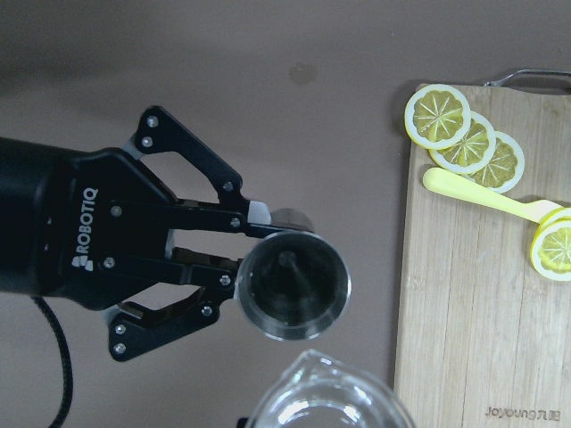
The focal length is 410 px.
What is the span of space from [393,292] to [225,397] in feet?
0.659

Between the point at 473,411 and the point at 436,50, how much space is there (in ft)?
1.140

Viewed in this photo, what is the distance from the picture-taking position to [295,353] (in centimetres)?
41.5

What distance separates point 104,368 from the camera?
426mm

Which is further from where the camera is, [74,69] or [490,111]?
[74,69]

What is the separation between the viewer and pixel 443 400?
0.397 metres

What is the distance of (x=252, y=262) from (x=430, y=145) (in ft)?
0.851

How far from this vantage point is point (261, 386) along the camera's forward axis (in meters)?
0.419

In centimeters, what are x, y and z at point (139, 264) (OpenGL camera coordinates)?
(-7.1, -2.5, -19.8)

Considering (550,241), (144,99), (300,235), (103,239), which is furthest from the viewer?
(144,99)

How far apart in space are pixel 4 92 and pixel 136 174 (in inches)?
12.53

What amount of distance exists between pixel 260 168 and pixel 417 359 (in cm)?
23.8

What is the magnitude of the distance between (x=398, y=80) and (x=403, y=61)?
0.018m

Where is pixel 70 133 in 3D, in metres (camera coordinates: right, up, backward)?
(-0.216, 0.079, -0.412)

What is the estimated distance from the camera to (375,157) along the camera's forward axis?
15.74 inches

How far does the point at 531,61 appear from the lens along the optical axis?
38.7cm

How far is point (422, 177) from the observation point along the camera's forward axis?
0.383 m

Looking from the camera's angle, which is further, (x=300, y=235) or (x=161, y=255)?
(x=161, y=255)

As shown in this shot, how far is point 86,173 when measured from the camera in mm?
193

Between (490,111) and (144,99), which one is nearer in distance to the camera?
(490,111)

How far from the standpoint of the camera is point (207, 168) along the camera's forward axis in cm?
20.2

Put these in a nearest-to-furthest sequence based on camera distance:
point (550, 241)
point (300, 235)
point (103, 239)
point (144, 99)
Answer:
point (300, 235) → point (103, 239) → point (550, 241) → point (144, 99)

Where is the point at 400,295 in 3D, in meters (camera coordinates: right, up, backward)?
(0.111, -0.081, -0.403)
